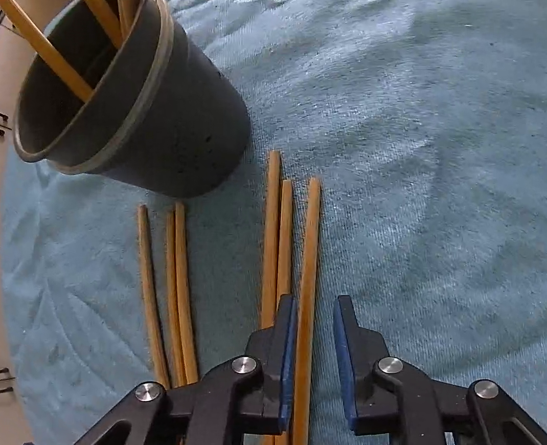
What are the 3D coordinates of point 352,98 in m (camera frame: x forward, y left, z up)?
(0.151, -0.040, 0.065)

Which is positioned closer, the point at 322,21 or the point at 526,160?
the point at 526,160

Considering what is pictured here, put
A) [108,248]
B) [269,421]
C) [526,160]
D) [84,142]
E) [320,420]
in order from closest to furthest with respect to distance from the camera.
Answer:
[269,421], [84,142], [526,160], [320,420], [108,248]

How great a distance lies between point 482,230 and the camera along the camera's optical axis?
12.0 centimetres

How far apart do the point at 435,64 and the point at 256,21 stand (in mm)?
119

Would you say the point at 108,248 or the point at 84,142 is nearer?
the point at 84,142

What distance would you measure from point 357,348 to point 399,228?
0.241 ft

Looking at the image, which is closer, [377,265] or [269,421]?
[269,421]

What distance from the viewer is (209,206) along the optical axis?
172 mm

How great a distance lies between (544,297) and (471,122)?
0.094 metres

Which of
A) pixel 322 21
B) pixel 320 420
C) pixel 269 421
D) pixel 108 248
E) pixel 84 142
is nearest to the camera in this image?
pixel 269 421

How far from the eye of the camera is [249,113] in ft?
0.560

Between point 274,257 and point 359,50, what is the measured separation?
0.122 m

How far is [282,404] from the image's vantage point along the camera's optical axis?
0.219 ft

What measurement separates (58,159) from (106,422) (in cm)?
8.7

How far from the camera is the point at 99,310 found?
0.198 meters

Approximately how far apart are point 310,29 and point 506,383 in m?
0.223

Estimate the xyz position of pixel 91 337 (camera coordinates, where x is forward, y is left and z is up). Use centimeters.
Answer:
(20.0, 14.2, -8.6)

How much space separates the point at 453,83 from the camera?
132 mm

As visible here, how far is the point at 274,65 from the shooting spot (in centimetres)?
17.0

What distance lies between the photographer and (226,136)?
0.489 feet

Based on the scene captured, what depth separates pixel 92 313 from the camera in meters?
0.200

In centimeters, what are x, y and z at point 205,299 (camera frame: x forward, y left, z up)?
(16.7, 3.8, -4.2)
